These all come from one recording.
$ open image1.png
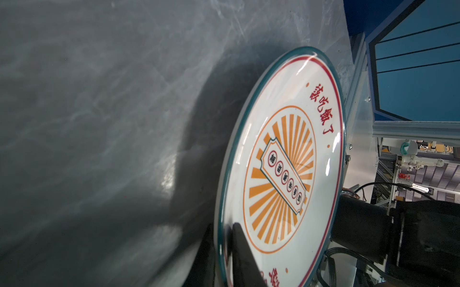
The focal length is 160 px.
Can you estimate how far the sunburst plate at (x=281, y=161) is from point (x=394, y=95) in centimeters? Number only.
44
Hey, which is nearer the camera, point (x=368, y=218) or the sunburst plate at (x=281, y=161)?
sunburst plate at (x=281, y=161)
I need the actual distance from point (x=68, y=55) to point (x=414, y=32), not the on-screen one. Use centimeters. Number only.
46
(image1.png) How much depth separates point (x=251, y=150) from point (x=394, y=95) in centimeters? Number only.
27
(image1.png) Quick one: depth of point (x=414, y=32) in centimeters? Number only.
27
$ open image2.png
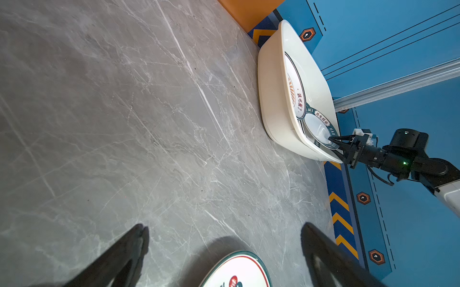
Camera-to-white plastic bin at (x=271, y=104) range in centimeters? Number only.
37
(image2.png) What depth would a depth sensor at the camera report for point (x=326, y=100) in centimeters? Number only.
68
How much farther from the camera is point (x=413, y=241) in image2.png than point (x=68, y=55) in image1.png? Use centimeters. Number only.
50
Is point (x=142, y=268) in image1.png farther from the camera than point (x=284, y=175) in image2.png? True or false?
false
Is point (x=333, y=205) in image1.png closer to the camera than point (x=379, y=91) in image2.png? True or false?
true
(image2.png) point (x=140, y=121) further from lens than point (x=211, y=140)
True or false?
false
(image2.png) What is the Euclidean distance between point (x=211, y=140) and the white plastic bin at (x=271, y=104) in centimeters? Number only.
18
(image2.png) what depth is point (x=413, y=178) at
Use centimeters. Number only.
45
